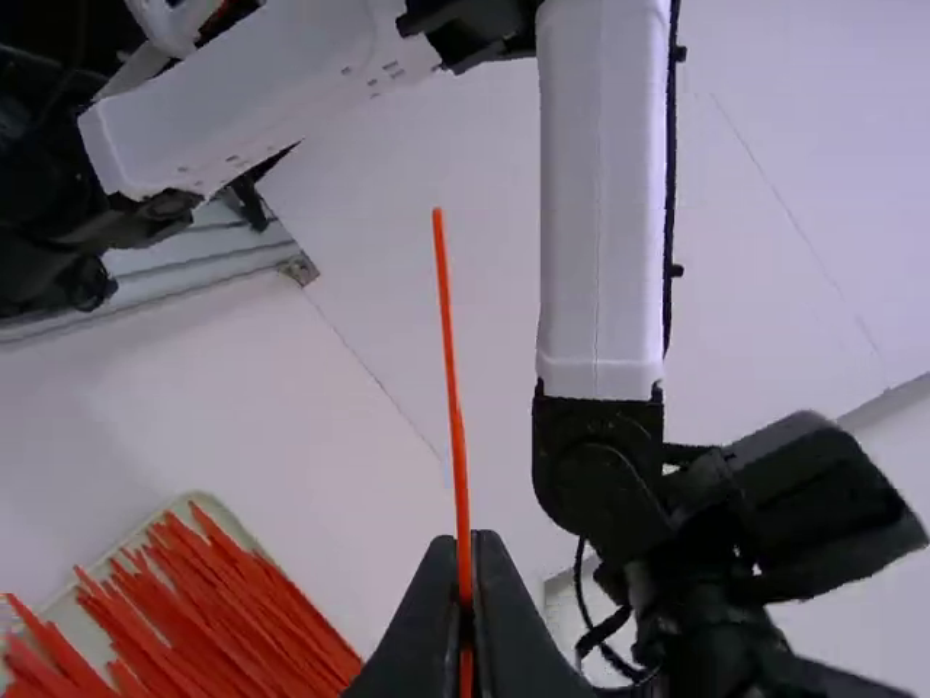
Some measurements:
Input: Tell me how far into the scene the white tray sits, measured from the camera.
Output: 34.0 cm
